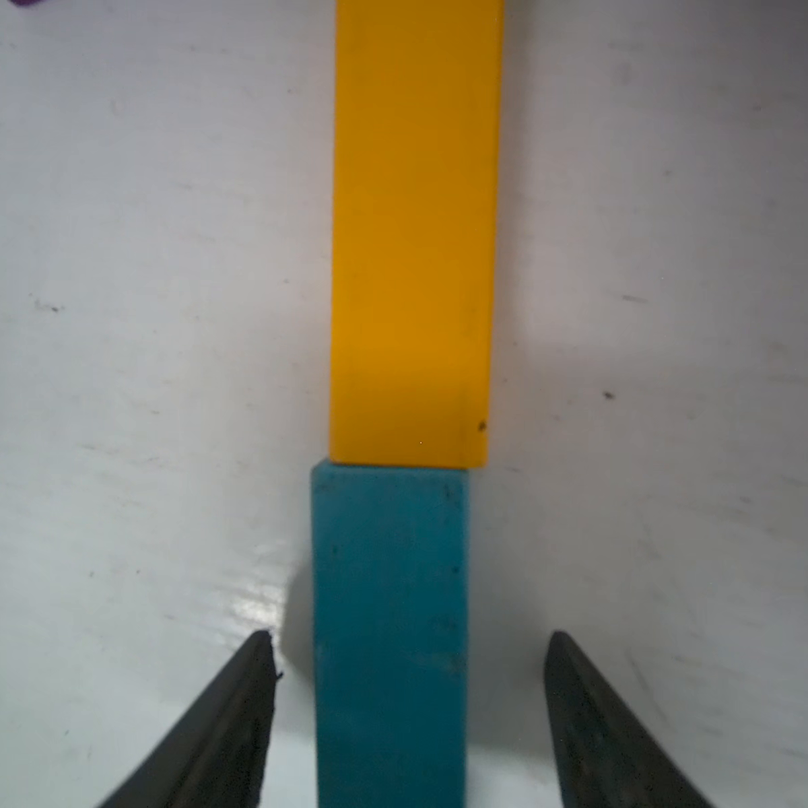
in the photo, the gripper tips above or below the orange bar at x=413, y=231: Below.
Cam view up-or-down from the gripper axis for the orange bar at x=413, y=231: Up.
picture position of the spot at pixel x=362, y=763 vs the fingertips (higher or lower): Lower.
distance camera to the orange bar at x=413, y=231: 7.6 centimetres.
